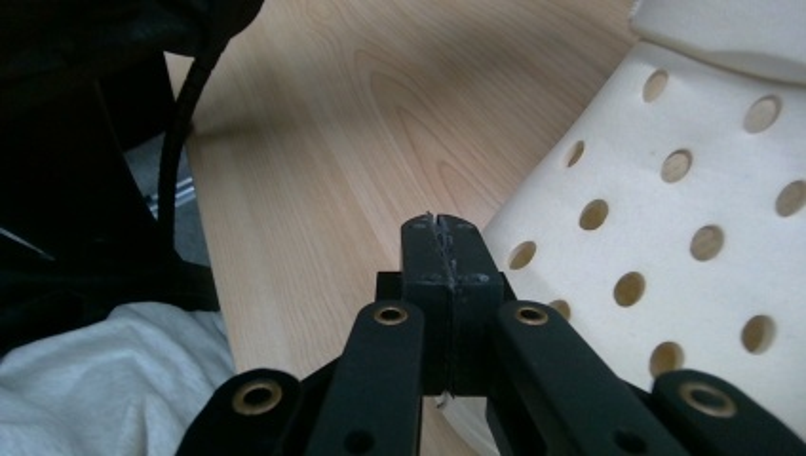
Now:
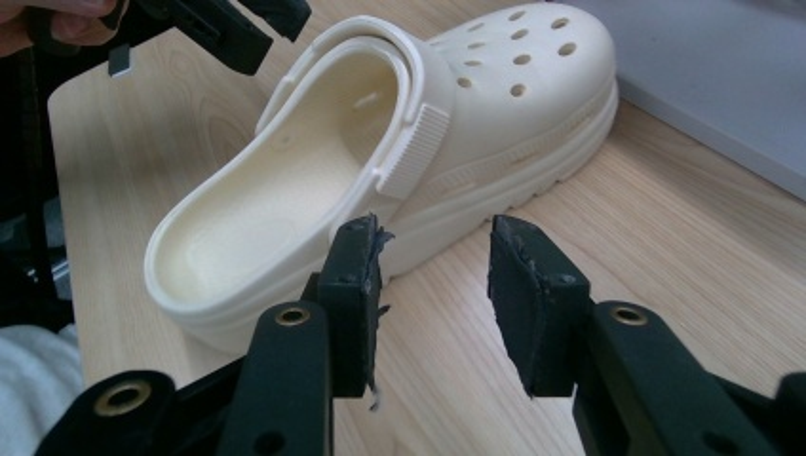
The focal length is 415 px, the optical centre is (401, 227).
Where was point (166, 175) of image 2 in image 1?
[322, 142]
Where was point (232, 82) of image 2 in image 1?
[392, 32]
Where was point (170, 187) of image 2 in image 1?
[329, 158]
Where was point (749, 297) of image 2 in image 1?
out of view
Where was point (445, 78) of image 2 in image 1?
out of view
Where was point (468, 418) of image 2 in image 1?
out of view
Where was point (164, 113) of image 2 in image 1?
[308, 65]
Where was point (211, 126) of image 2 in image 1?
[374, 84]
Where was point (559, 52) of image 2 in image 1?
out of view
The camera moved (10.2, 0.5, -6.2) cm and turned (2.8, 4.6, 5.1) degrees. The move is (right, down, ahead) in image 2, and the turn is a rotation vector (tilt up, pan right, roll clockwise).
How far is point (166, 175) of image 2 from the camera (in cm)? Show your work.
Same point in image 1: (322, 142)
Lens distortion: small
With the camera's turn undone = (322, 142) rotated by (-2.8, -4.6, -5.1) degrees = (281, 170)
Shift in x = 281 - 166 = 115 px
Pixels from centre = 281 - 401 = -120 px
Depth = (focal length · move right - pixels from centre · move ahead) / shift = (415 · 10.2 - (-120) · (-6.2)) / 115 = (4233 - 744) / 115 = 3489 / 115 = 30.3 cm
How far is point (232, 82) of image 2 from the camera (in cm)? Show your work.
Same point in image 1: (392, 32)
Lens distortion: small
With the camera's turn undone = (392, 32) rotated by (-2.8, -4.6, -5.1) degrees = (343, 58)
Shift in x = 343 - 232 = 111 px
Pixels from centre = 343 - 401 = -58 px
Depth = (focal length · move right - pixels from centre · move ahead) / shift = (415 · 10.2 - (-58) · (-6.2)) / 111 = (4233 - 359.6) / 111 = 3873.4 / 111 = 34.9 cm
